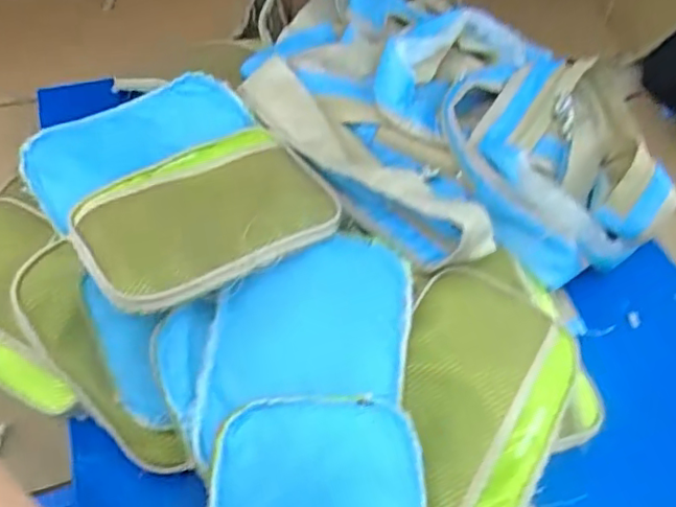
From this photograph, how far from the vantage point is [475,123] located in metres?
0.58

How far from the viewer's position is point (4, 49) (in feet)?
3.22

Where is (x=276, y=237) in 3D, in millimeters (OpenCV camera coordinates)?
(-46, -12, 473)

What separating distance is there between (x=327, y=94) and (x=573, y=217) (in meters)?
0.25

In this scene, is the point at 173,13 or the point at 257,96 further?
the point at 173,13

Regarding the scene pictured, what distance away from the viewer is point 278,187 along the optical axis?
1.679 ft

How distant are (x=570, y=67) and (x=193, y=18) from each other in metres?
0.69

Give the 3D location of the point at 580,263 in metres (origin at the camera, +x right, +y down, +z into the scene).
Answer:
(0.206, 0.009, 0.544)

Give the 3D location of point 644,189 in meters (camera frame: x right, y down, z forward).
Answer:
(0.261, -0.054, 0.547)

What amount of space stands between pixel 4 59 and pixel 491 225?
2.830 feet

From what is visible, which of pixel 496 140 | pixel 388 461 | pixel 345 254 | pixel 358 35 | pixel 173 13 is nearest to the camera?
pixel 388 461

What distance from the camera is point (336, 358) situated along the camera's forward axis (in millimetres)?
463

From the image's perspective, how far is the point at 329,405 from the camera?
1.458 feet

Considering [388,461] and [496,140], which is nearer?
[388,461]

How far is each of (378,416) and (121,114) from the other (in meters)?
0.34

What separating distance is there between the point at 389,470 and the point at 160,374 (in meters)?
0.17

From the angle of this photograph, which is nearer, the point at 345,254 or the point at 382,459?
the point at 382,459

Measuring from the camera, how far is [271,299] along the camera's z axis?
471mm

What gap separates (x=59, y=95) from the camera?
0.72m

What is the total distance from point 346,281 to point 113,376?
18.1cm

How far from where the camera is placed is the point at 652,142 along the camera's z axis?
0.80 metres

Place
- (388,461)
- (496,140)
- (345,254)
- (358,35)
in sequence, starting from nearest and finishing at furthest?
1. (388,461)
2. (345,254)
3. (496,140)
4. (358,35)

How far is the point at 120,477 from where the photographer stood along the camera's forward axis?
0.47 metres
